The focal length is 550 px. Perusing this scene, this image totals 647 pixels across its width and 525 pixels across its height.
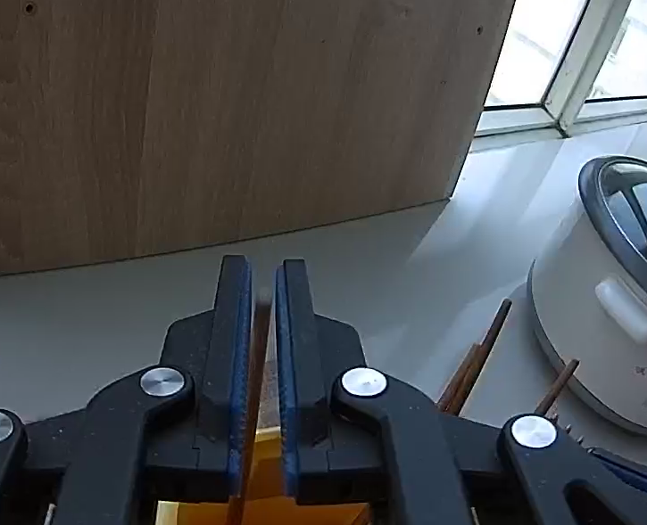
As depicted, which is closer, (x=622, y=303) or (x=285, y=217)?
(x=622, y=303)

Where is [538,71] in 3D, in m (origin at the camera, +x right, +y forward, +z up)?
(0.381, 0.861, 0.310)

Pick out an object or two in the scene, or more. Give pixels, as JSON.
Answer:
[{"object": "brown chopstick", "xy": [245, 455]}]

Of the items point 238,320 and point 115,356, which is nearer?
point 238,320

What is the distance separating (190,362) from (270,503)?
0.205 metres

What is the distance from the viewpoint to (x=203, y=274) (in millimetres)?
451

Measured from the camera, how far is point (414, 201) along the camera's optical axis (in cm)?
61.1

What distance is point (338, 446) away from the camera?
0.263 feet

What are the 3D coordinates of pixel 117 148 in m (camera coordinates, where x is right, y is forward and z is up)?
(-0.145, 0.363, 0.078)

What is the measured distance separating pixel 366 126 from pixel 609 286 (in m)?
0.258

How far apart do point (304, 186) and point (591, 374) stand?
0.307m

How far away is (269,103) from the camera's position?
41.3 cm

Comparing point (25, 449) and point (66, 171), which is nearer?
point (25, 449)

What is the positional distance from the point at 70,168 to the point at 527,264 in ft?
1.589

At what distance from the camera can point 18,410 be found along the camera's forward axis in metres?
0.309

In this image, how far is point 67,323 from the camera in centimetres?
37.0

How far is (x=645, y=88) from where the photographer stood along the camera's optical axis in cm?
124.5

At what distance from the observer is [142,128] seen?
364mm
